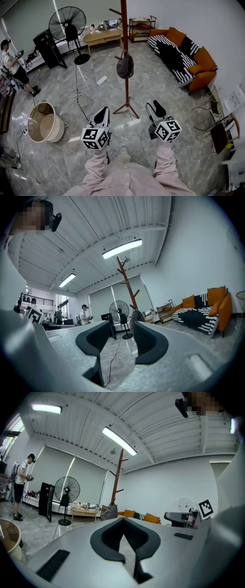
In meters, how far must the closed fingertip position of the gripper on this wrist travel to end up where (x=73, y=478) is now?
2.00

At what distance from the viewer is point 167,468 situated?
1.77m

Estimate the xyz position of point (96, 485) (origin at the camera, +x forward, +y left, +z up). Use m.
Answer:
(2.664, 1.272, 0.250)

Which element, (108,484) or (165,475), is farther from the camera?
(108,484)

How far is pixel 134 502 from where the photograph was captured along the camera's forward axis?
2525 mm

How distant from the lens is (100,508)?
255.8 centimetres

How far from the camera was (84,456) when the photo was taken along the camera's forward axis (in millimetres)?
2099

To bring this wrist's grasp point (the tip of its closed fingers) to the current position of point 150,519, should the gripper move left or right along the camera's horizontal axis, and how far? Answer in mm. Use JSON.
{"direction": "right", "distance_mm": 899}

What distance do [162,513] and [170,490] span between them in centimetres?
81.3

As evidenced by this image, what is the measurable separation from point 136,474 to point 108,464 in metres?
1.55

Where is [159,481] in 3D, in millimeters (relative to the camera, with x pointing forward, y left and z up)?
(1943, -1374, 322)

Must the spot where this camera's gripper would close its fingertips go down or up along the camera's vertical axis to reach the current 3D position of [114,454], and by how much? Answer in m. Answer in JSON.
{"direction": "up", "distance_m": 1.252}

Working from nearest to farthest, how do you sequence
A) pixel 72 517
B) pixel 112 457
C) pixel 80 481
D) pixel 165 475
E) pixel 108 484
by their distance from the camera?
pixel 72 517 → pixel 165 475 → pixel 80 481 → pixel 112 457 → pixel 108 484

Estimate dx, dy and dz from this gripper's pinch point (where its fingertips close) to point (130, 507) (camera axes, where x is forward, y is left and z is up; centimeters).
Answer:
(249.2, -37.8, -74.2)

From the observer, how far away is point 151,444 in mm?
1460

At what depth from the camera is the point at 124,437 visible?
1415 mm

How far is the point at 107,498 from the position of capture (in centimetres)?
284.5

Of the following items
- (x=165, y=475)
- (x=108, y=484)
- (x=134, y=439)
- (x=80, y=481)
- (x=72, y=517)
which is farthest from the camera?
(x=108, y=484)

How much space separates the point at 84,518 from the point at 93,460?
102.86 inches

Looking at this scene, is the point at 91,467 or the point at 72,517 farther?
the point at 91,467

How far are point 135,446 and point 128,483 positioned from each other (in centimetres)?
179.3

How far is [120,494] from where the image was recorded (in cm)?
330.7

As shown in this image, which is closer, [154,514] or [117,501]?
[154,514]

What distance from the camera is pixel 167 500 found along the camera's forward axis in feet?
5.19

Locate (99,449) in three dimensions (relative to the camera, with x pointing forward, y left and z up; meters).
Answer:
(2.027, 0.961, 1.686)

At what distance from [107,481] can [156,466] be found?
2.41 m

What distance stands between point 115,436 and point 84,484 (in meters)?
2.21
